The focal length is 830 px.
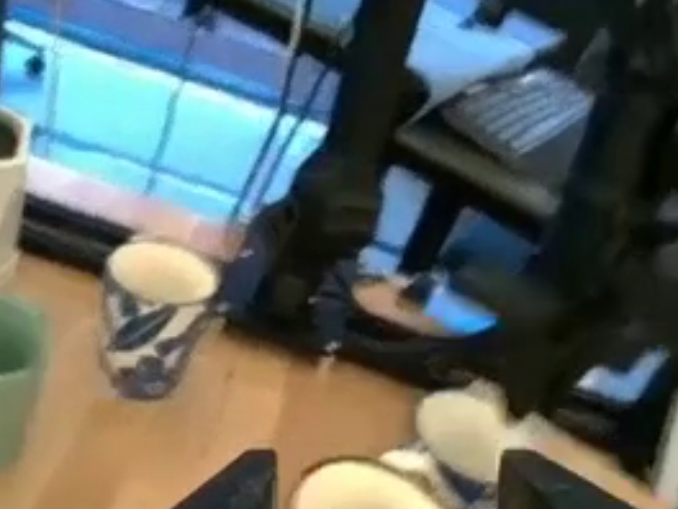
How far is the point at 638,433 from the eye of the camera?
795 millimetres

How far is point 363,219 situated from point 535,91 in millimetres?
832

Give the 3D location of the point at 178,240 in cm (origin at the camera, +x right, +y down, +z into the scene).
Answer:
(-16.6, -1.3, 85.3)

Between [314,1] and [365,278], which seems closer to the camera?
[365,278]

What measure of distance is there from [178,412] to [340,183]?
227 mm

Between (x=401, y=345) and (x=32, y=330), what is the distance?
374 mm

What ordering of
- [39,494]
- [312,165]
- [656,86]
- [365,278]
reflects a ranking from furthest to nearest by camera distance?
[365,278] → [312,165] → [39,494] → [656,86]

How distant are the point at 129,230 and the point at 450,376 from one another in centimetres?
35.2

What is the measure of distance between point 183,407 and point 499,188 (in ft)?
2.043

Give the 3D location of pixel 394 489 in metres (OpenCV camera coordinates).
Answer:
(0.029, 0.125, 0.435)

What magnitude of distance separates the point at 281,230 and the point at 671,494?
41.7 centimetres

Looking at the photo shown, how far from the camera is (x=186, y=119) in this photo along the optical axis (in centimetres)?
323.6

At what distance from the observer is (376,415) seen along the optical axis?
74.3cm

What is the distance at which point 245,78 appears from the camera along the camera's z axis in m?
3.492

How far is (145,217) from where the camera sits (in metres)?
0.876

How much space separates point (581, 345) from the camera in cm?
48.2

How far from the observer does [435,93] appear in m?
1.174

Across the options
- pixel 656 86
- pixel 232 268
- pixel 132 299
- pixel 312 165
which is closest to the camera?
pixel 656 86

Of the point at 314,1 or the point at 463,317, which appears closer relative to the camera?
the point at 463,317

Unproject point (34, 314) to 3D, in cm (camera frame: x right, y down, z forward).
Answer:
(-20.4, 4.1, 54.7)

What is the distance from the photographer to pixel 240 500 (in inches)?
3.34

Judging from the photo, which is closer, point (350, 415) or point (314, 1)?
point (350, 415)

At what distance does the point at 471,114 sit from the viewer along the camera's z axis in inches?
47.77
